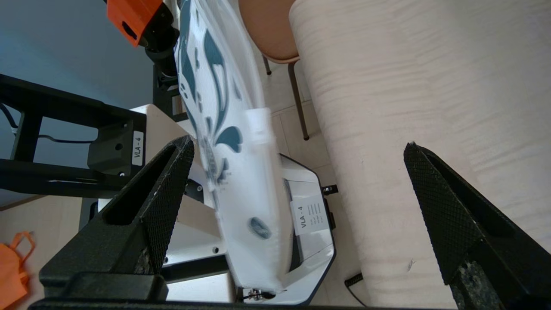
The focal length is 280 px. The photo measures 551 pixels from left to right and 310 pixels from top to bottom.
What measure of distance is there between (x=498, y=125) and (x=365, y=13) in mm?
226

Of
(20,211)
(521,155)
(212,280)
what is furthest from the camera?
(20,211)

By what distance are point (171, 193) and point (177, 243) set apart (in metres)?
0.397

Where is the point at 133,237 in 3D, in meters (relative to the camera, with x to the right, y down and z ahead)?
(-0.037, 0.021, 0.071)

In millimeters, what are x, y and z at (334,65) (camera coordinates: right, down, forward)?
(77, -121, 371)

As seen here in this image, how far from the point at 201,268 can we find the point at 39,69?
85.4 centimetres

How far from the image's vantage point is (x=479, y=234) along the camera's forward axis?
7.1 cm

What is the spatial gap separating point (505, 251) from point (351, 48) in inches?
13.93

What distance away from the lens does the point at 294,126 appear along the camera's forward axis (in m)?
1.312

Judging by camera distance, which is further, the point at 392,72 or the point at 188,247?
the point at 188,247

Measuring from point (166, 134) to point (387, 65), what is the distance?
0.296m

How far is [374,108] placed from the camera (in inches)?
12.99

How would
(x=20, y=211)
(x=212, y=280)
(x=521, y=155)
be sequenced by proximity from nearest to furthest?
(x=521, y=155), (x=212, y=280), (x=20, y=211)

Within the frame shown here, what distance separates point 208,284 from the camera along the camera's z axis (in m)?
0.472

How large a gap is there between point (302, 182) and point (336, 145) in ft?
1.978

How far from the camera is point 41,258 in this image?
4.853ft

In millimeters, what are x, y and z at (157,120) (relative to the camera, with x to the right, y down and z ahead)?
(-149, -45, 349)

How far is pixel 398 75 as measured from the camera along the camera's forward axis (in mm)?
339

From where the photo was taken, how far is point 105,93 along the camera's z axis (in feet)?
3.307

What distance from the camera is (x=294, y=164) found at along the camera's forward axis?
947 millimetres

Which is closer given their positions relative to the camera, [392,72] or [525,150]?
[525,150]

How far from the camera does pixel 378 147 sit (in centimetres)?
31.0

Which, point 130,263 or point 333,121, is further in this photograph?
point 333,121
